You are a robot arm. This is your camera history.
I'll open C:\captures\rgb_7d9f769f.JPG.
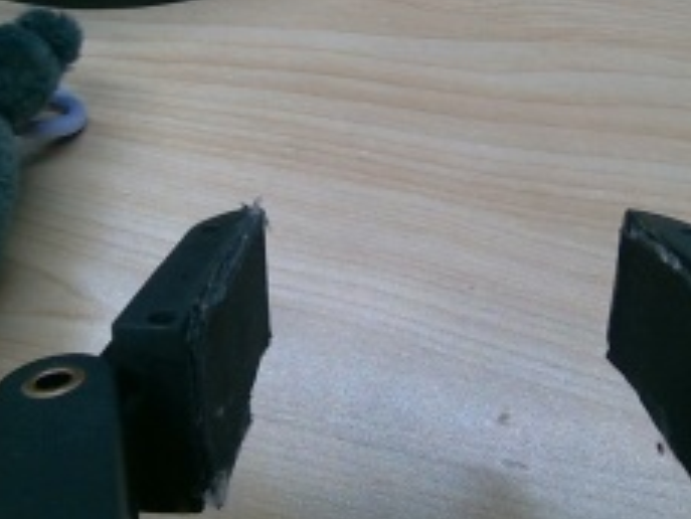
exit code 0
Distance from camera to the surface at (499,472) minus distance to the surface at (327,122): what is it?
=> approximately -0.054 m
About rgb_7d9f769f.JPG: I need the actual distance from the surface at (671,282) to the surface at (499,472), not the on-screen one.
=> approximately 0.060 m
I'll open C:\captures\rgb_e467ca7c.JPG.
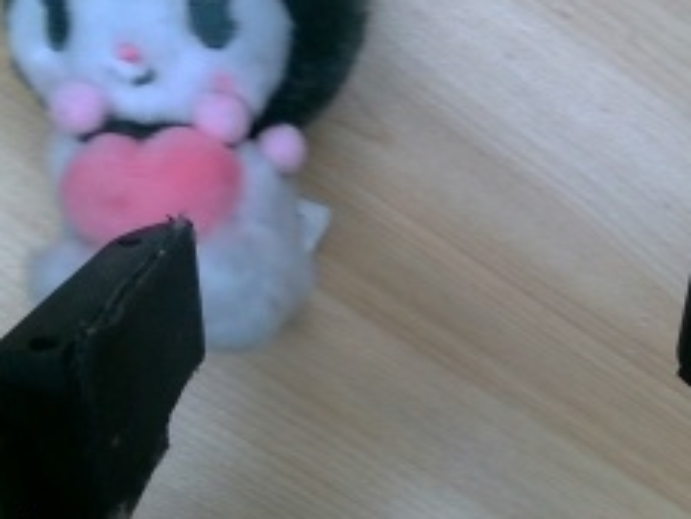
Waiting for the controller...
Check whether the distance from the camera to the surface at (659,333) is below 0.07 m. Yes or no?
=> no
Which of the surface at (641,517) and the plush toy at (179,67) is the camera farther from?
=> the surface at (641,517)
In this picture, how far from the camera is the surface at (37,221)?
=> approximately 0.165 m
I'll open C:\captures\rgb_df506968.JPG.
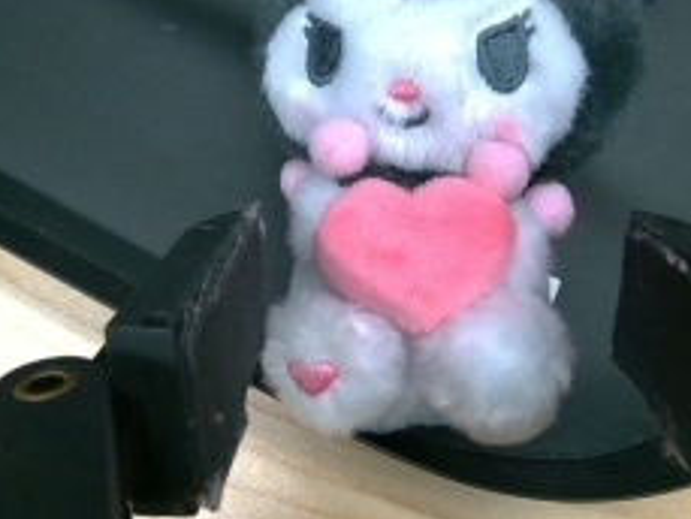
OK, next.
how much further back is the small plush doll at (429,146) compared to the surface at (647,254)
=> approximately 0.022 m
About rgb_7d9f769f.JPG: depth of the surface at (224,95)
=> approximately 0.184 m
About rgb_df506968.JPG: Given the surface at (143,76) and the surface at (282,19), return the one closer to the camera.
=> the surface at (282,19)
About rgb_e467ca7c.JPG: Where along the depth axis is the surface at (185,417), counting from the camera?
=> approximately 0.169 m
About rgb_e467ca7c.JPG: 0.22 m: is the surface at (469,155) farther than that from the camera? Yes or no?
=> no
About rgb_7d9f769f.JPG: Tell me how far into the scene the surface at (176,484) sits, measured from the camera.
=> approximately 0.074 m
